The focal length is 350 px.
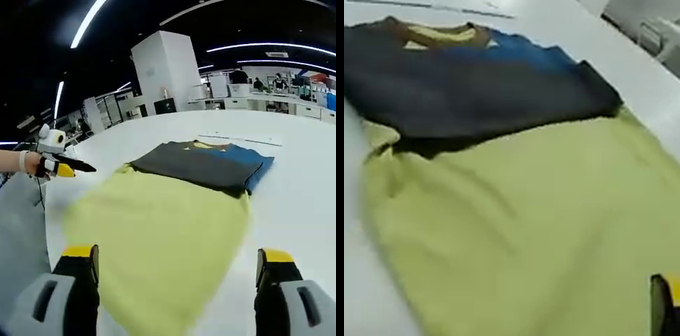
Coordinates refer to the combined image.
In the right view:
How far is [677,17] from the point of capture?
4.204 meters

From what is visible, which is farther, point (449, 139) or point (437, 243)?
point (449, 139)

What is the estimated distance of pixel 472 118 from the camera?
27.5 cm

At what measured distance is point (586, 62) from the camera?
0.443m

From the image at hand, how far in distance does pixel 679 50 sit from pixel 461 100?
8.083 ft

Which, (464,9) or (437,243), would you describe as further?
(464,9)

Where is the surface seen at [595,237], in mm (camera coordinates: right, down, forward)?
(61, 51, 247)

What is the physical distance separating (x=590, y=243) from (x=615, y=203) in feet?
0.202

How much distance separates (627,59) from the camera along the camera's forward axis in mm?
673

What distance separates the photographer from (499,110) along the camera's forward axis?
30.3 cm

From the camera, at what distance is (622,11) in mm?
4664

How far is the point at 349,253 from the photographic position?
0.159 m

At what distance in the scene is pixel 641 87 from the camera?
0.568m

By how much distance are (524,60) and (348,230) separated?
1.006 feet

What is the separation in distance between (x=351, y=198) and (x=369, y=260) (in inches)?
1.58

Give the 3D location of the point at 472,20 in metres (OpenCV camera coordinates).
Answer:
(-0.054, -0.206, 0.460)

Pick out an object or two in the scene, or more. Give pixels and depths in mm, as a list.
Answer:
- flat white strip (424, 2): 436 mm

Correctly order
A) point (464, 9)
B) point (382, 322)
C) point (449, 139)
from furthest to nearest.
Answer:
1. point (464, 9)
2. point (449, 139)
3. point (382, 322)
